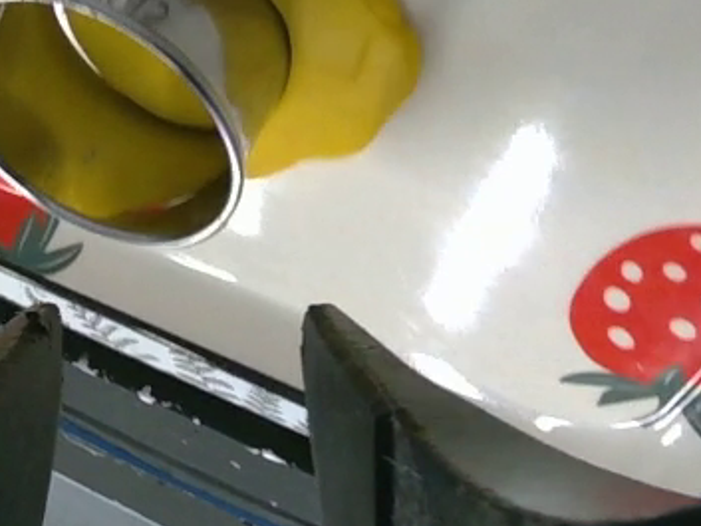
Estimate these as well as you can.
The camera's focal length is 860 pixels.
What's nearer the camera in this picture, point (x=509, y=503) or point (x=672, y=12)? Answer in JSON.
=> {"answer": "point (x=509, y=503)"}
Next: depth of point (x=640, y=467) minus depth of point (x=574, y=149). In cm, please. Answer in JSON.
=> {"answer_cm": 5.9}
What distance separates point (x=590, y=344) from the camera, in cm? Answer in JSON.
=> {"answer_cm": 20.2}
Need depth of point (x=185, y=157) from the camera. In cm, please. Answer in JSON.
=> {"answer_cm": 18.0}
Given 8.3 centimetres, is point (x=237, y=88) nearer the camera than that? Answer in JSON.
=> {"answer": false}
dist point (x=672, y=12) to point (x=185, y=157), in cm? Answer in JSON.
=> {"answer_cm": 9.4}
